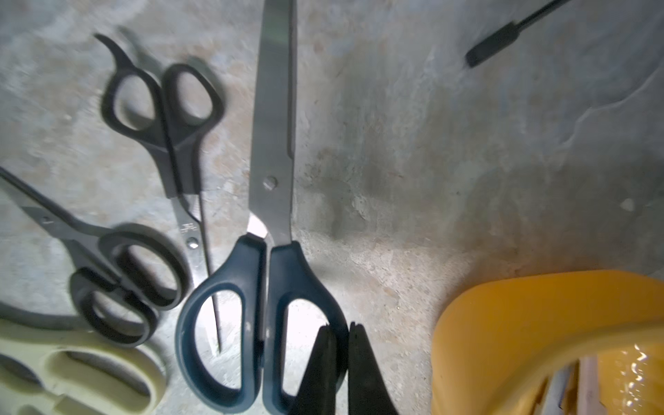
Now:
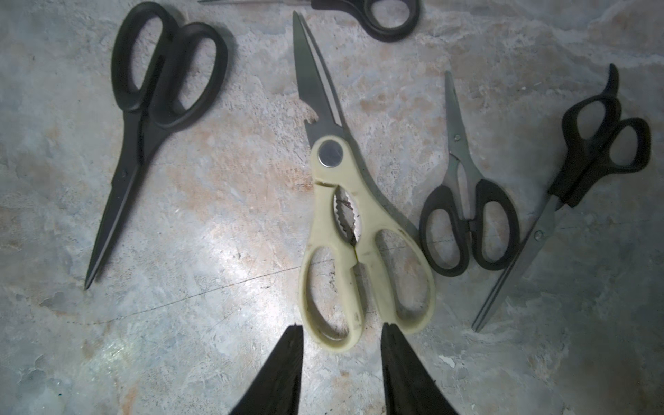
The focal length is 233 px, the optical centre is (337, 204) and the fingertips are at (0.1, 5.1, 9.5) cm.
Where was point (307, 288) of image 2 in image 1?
out of view
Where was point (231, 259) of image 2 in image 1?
out of view
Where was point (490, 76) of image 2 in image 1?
[29, 132]
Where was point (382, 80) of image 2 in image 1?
out of view
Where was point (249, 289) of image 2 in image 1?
out of view
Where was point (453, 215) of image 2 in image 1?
[108, 287]
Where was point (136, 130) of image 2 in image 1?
out of view
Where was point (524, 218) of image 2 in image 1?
[176, 234]
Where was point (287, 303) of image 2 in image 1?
out of view
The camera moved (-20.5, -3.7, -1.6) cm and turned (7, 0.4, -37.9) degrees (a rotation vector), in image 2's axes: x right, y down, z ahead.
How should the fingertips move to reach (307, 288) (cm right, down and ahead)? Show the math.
Same point in image 1: out of view, so can't triangulate
Depth by eye: about 15.2 cm
Right of the camera: about -2.0 cm
Down from the camera: about 5.1 cm
From the fingertips = (right, down, depth) - fingertips = (-2.0, 5.1, 15.2) - (0.1, 5.1, 9.5) = (-2.1, 0.0, 5.7) cm
If I closed now, would that point be between the fingertips? no
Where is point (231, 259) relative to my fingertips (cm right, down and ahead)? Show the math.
Same point in image 1: out of view, so can't triangulate
Depth by eye: about 15.1 cm
Right of the camera: about -6.9 cm
Down from the camera: about 3.3 cm
From the fingertips = (right, down, depth) - fingertips = (-6.9, 3.3, 15.1) - (0.1, 5.1, 9.5) = (-7.0, -1.8, 5.6) cm
If I closed now, would that point be between the fingertips? no
